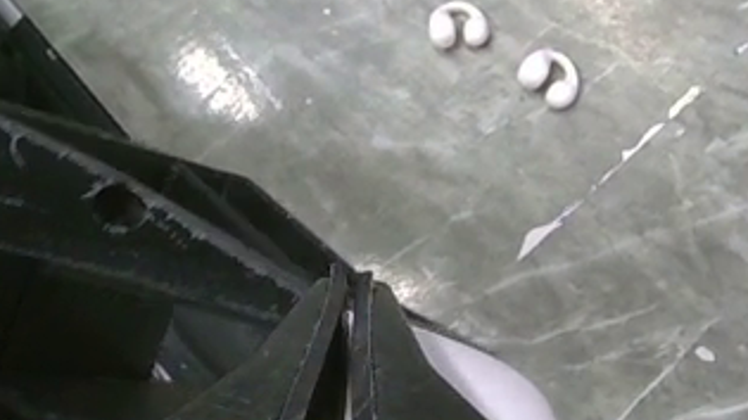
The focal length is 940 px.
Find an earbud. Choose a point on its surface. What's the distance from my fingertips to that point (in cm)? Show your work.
Where the fingertips would meet: pixel (346, 300), depth ~ 14.9 cm
Earbud: pixel (540, 65), depth ~ 41.5 cm
Ahead = object depth - fingertip depth = 41.5 - 14.9 = 26.6 cm
Right of the fingertips ~ 7.6 cm
Down from the fingertips ~ -7.1 cm
Distance = sqrt(ahead**2 + right**2 + down**2) = sqrt(26.6**2 + 7.6**2 + (-7.1)**2) = 28.6 cm
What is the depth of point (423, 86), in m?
0.440
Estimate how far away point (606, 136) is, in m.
0.417
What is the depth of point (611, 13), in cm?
41.9
